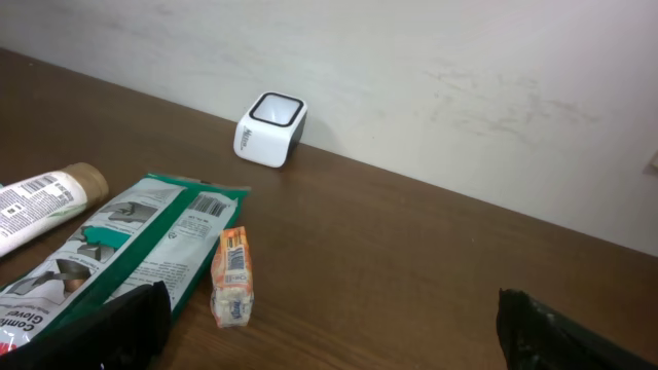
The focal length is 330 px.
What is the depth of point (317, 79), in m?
0.607
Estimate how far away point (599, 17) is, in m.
0.457
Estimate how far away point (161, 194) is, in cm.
38.7
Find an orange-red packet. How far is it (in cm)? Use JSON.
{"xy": [231, 301], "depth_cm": 26.1}
